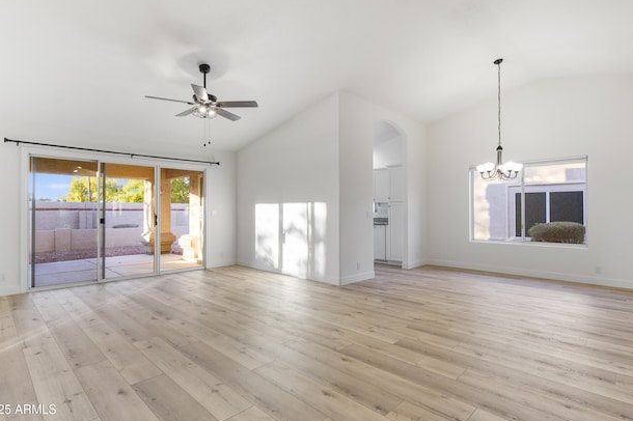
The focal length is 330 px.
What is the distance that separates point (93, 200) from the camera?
561 centimetres

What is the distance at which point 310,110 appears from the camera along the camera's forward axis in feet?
19.1

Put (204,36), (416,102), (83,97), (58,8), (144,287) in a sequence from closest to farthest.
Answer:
(58,8) < (204,36) < (83,97) < (144,287) < (416,102)

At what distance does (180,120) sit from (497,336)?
18.1 ft

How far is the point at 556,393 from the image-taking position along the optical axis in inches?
87.3

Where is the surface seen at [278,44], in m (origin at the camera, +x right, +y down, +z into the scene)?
(-0.47, -2.04, 4.00)

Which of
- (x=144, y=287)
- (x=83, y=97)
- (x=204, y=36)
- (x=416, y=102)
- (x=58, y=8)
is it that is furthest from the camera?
(x=416, y=102)

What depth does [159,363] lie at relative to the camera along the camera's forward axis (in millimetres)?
2650

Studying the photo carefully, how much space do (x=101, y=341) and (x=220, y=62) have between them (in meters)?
3.43

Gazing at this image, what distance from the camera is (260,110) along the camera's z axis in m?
5.68

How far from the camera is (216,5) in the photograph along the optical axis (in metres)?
3.26

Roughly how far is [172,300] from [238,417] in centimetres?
302

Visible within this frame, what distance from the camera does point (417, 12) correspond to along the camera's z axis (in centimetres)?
378

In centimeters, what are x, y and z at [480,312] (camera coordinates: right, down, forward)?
(199, 123, 398)

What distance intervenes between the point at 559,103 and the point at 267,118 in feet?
17.2

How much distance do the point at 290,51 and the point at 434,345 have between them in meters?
3.74

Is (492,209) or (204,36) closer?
(204,36)

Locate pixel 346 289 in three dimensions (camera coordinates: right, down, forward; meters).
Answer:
(0.46, 1.23, 5.10)

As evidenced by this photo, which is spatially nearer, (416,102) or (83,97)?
(83,97)

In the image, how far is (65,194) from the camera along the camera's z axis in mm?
5373

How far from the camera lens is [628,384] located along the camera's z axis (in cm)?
235

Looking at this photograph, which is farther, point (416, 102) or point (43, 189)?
point (416, 102)

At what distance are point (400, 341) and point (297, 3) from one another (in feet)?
11.7
